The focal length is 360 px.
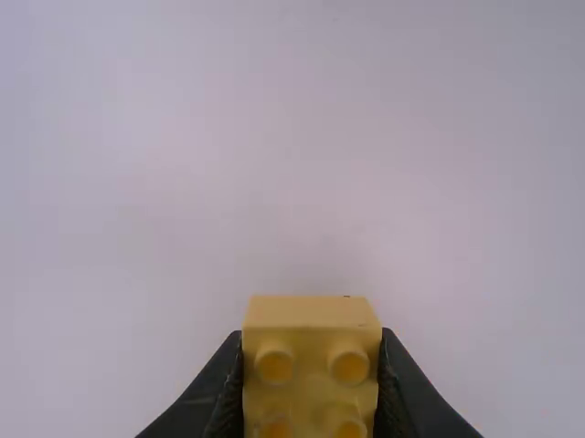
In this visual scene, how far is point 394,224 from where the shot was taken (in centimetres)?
20.2

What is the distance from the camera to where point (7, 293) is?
0.735 ft

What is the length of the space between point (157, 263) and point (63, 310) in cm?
6.8

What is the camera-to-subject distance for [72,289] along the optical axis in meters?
0.22

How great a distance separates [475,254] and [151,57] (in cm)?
23.2

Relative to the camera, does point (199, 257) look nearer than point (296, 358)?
No

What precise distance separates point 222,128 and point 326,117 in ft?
0.21

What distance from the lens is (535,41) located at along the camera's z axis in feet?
0.67

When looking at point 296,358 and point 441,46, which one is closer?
point 296,358

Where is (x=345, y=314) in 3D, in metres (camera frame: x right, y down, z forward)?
(0.011, 0.023, 0.088)

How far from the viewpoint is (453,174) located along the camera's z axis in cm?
20.1

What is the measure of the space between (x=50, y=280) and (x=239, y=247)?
0.403 feet

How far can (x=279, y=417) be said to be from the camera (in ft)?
0.27

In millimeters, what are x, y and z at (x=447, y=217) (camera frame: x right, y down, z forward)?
(82, -3, 199)

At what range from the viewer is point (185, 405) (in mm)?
58

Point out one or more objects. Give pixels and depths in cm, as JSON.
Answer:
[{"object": "yellow block", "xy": [311, 313], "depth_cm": 8.8}]

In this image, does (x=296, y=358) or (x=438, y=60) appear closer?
(x=296, y=358)

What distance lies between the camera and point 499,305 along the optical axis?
192mm
